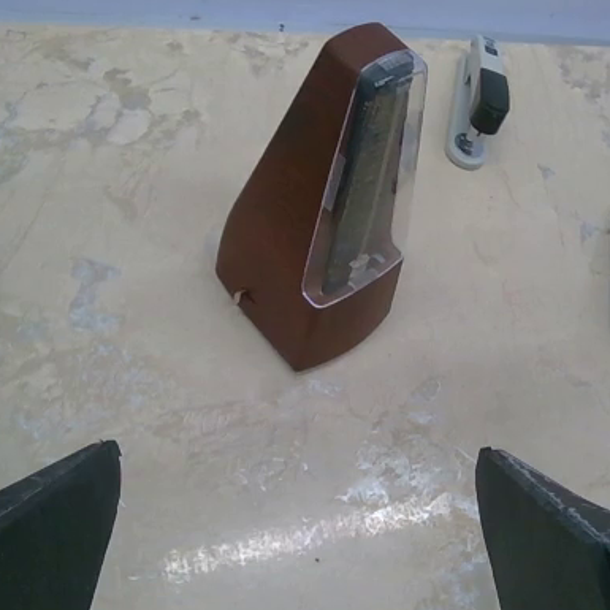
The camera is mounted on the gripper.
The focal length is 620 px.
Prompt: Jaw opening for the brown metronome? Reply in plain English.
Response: Just about 95 mm.

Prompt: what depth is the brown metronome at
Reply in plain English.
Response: Roughly 350 mm from the viewpoint.

